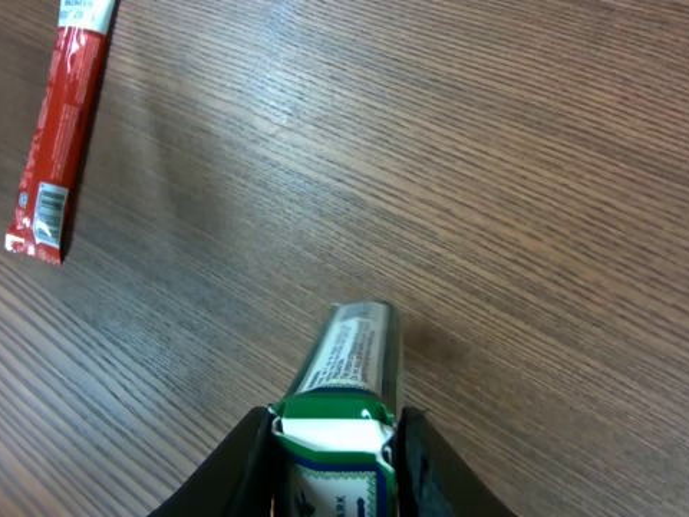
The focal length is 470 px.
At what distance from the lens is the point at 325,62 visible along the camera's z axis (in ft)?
0.676

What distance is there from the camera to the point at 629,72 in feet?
0.555

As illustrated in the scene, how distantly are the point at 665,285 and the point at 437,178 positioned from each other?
90mm

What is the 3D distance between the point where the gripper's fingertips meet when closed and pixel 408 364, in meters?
0.101

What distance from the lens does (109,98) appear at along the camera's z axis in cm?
24.3

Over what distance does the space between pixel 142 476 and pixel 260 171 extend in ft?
0.532

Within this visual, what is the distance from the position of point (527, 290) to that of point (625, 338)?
37mm

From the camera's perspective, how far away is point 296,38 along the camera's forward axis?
0.210 meters

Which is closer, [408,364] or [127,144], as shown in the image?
[408,364]

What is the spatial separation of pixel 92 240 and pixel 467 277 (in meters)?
0.192

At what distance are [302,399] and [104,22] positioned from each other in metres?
0.247

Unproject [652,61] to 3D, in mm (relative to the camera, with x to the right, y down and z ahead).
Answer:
(110, -71, 167)

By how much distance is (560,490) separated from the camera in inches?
6.79

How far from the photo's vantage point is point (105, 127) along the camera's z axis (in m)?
0.243

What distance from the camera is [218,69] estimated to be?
223 millimetres

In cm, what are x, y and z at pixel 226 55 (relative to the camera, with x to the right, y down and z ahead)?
(-5.7, -9.8, 22.2)

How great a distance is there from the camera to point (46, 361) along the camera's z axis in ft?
0.826

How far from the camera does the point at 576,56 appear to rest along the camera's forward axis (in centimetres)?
17.5

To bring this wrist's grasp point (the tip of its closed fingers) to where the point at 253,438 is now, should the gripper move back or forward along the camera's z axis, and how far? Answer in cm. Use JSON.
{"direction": "back", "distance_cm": 1.9}

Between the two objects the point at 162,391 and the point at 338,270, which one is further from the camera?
the point at 162,391

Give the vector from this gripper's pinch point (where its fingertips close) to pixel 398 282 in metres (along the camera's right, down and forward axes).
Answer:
(0.024, -0.025, 0.098)

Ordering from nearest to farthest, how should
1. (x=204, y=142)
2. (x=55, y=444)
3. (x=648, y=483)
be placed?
(x=648, y=483) → (x=204, y=142) → (x=55, y=444)

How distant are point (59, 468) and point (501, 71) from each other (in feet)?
0.961

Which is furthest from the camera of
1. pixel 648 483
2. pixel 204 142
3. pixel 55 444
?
pixel 55 444

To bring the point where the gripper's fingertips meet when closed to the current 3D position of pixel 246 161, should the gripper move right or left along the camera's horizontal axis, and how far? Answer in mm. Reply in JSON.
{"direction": "left", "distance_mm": 44}

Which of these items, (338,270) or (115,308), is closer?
(338,270)

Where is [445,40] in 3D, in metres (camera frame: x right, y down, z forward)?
(0.041, -0.089, 0.190)
